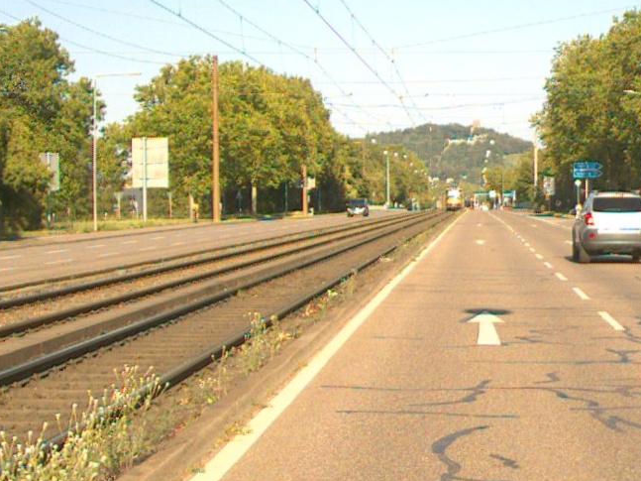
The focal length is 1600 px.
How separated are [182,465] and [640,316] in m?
12.1

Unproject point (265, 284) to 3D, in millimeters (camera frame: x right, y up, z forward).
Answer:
(-1019, -769, 30428)

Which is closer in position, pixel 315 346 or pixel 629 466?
pixel 629 466

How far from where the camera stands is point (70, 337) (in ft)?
62.2

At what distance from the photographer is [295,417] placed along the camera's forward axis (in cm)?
1105

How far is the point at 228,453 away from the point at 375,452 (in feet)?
2.86

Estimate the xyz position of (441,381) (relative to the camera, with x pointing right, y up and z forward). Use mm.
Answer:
(1008, -1116, 13350)

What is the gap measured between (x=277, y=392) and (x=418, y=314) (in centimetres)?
824

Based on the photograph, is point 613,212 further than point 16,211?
No

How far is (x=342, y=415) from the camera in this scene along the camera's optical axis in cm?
1122

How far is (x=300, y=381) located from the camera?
13334mm

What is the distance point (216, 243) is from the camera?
50.4m

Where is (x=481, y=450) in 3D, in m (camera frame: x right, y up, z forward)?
(0.98, -1.21, 9.66)

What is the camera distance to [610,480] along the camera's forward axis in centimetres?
853

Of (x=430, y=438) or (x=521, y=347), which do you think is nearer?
(x=430, y=438)

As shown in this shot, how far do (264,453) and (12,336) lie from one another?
1077 centimetres

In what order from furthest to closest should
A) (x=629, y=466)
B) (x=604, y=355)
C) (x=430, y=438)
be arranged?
(x=604, y=355) → (x=430, y=438) → (x=629, y=466)

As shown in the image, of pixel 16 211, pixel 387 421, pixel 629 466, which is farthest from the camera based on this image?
pixel 16 211

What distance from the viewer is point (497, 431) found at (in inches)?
411

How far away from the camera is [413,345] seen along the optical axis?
16.5 meters

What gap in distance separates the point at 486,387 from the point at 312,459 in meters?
3.83

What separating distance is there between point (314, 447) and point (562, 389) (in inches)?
138

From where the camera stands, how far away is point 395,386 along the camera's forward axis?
1291cm
